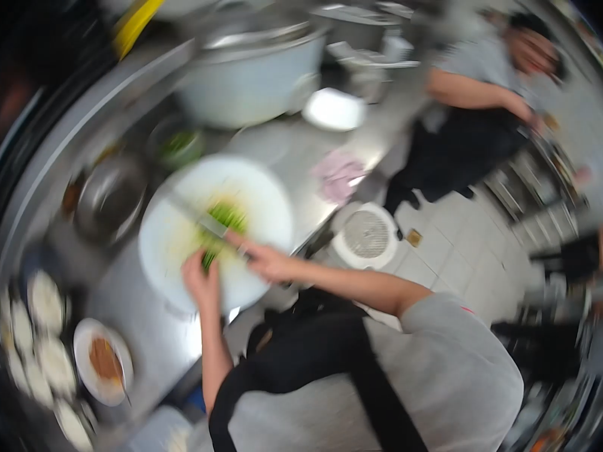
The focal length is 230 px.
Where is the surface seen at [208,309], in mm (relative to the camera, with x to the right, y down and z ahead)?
(-174, 154, 388)

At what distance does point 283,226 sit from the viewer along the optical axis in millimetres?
502

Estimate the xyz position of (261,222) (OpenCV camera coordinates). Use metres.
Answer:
(-0.086, -0.007, 0.495)

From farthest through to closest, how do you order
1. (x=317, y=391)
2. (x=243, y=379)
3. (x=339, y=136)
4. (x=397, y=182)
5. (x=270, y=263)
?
(x=397, y=182), (x=339, y=136), (x=270, y=263), (x=243, y=379), (x=317, y=391)

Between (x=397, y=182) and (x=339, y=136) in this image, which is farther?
(x=397, y=182)

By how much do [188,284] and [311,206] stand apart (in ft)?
1.02

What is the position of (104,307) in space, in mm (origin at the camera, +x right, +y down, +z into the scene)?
(-556, 222, 444)

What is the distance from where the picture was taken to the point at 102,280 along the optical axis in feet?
1.50

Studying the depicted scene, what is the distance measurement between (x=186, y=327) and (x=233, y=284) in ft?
0.49

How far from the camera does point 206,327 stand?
14.96 inches

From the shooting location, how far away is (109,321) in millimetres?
435

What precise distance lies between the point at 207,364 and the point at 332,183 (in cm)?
47.4

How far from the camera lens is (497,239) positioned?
1458 millimetres

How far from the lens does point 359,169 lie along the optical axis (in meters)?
0.57

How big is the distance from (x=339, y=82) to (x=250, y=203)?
0.49 m

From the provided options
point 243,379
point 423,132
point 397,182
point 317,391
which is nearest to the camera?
point 317,391

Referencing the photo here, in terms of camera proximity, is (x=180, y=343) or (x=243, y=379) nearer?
(x=243, y=379)

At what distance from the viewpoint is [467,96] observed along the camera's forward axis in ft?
1.74

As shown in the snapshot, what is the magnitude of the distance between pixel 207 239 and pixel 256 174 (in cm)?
18.7

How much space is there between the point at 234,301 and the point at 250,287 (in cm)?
5.3

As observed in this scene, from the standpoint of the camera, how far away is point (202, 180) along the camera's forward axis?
0.51 metres

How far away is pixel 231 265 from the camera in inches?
18.32
